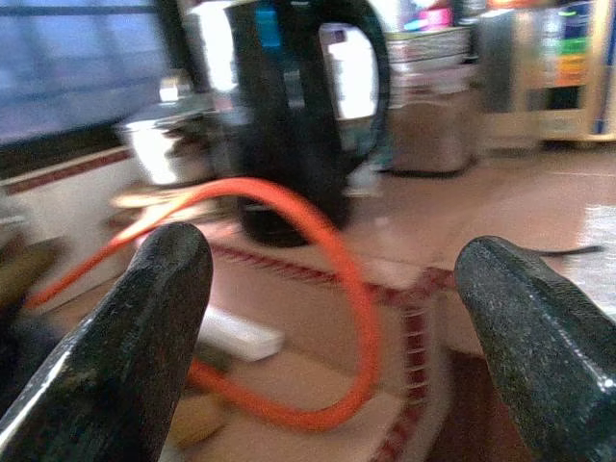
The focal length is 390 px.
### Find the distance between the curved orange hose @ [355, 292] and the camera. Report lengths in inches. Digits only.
10.8

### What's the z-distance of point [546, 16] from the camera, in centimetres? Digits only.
50.5

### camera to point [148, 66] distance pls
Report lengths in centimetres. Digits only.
77.7

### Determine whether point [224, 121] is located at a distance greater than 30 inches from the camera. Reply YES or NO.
NO.

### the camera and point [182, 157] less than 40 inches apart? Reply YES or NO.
YES.

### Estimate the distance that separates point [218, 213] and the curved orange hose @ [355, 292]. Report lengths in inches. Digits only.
12.6

